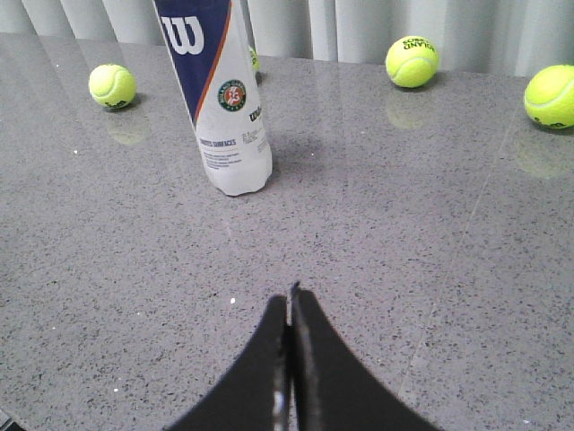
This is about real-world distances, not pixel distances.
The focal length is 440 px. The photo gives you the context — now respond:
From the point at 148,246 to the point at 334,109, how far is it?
0.315 metres

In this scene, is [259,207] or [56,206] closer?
[259,207]

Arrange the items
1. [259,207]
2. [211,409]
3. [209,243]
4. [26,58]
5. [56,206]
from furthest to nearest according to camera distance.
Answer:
[26,58]
[56,206]
[259,207]
[209,243]
[211,409]

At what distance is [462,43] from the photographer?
2.046 feet

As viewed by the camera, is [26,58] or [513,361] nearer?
[513,361]

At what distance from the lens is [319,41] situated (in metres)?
0.727

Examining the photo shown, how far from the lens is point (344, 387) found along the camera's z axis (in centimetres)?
7.2

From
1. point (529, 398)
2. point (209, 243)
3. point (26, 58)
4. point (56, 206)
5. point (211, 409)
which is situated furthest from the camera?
point (26, 58)

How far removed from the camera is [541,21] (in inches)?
21.82

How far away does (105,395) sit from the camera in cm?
31.4

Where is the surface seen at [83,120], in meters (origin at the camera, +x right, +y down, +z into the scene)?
(-0.308, -0.130, 0.684)

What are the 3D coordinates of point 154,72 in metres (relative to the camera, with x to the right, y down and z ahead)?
(-0.236, -0.242, 0.810)

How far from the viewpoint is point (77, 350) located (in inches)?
13.66

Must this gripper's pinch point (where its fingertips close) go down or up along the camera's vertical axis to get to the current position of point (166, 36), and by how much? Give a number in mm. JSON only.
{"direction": "up", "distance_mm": 172}

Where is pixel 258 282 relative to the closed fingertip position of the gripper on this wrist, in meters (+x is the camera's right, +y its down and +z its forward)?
(-0.025, 0.034, 0.260)

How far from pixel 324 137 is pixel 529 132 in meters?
0.230

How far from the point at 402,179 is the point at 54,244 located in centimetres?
36.4

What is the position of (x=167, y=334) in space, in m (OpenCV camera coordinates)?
(-0.091, 0.101, 0.347)

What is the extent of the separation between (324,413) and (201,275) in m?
0.338

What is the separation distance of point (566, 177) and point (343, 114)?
0.268 meters

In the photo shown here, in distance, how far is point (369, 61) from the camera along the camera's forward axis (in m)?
0.710

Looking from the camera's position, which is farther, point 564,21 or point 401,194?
point 564,21

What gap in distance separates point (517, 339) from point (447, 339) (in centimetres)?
4.5

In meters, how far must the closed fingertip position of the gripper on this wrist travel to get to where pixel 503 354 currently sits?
0.241

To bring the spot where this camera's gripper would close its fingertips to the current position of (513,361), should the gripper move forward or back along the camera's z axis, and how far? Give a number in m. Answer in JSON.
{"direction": "forward", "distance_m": 0.176}

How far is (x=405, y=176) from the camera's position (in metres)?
0.466

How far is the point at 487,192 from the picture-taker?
42.8 cm
